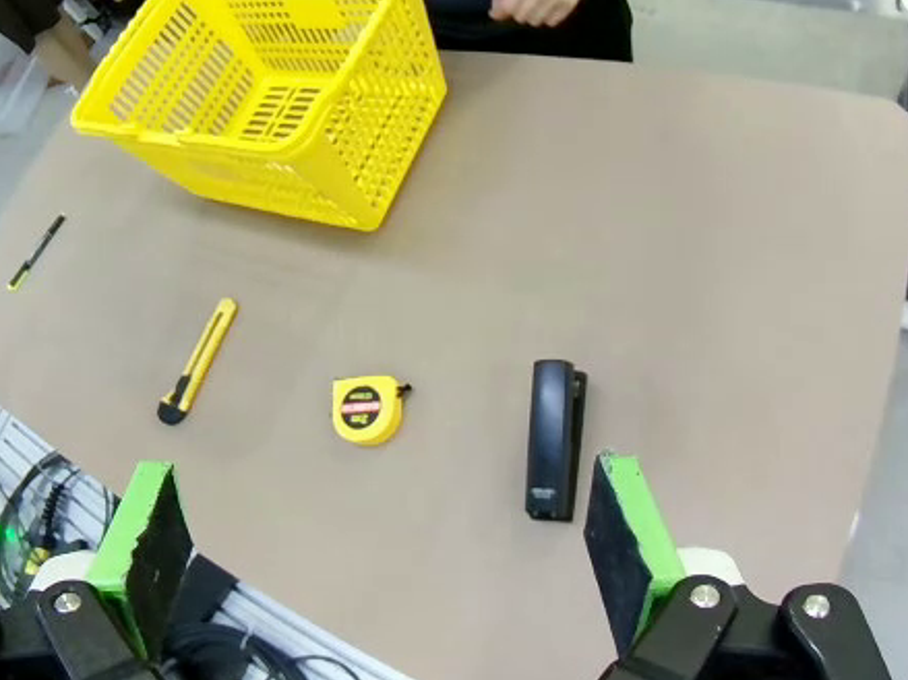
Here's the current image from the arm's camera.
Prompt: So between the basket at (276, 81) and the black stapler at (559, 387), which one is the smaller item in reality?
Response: black stapler

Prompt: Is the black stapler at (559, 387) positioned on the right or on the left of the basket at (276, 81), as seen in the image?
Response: right

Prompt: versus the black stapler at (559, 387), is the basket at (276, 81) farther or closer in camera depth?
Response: farther

